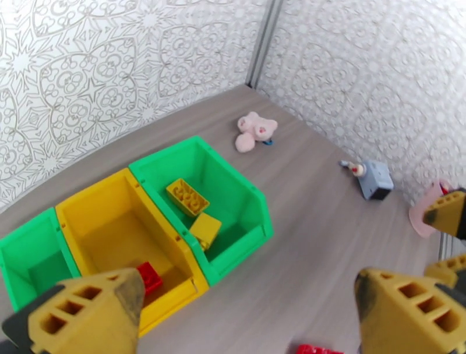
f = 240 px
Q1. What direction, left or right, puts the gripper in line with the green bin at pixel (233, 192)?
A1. Left

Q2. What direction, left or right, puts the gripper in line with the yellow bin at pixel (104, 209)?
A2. Left

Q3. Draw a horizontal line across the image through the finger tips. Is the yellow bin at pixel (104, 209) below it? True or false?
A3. False

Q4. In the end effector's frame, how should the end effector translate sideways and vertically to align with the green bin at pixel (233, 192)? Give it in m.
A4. Left 0.016 m; down 0.103 m

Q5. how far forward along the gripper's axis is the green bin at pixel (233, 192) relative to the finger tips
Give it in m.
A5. 0.232 m

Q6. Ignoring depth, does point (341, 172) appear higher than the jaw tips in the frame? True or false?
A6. True

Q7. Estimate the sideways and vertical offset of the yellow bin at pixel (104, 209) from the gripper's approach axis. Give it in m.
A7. Left 0.196 m; down 0.101 m

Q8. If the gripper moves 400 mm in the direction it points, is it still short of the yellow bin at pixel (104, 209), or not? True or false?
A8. False

